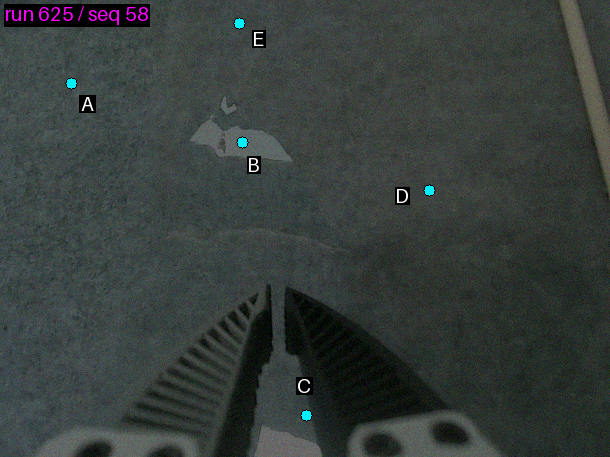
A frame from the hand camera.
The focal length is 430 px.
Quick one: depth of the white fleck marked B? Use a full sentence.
The camera sees the white fleck marked B at a depth of 20.1 cm.
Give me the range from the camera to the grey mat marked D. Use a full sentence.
The range from the camera to the grey mat marked D is 17.1 cm.
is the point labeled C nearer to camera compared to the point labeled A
Yes
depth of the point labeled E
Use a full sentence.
Seen from the camera, the point labeled E lies at a depth of 22.0 cm.
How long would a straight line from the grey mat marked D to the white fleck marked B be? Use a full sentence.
The actual distance between the grey mat marked D and the white fleck marked B is close to 8.8 cm.
